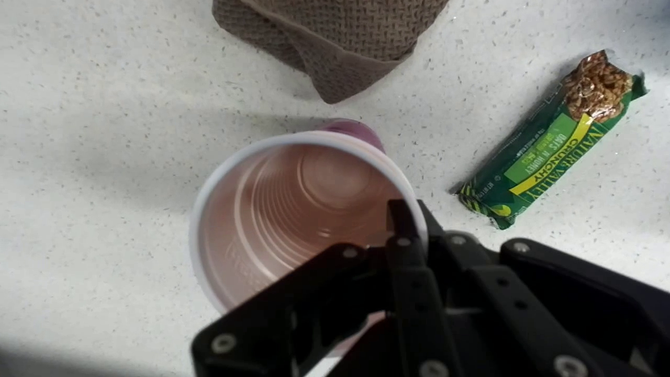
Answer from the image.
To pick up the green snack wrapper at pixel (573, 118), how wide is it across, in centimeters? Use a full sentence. The physical width of the green snack wrapper at pixel (573, 118) comes out to 4.2 centimeters.
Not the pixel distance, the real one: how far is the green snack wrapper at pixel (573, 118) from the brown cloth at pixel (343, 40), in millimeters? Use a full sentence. Taking depth into account, the green snack wrapper at pixel (573, 118) and the brown cloth at pixel (343, 40) are 152 millimeters apart.
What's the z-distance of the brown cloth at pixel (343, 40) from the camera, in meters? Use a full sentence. The estimated depth of the brown cloth at pixel (343, 40) from the camera is 0.219 meters.
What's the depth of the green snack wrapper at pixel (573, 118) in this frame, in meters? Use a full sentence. In camera coordinates, the green snack wrapper at pixel (573, 118) has a depth of 0.241 meters.
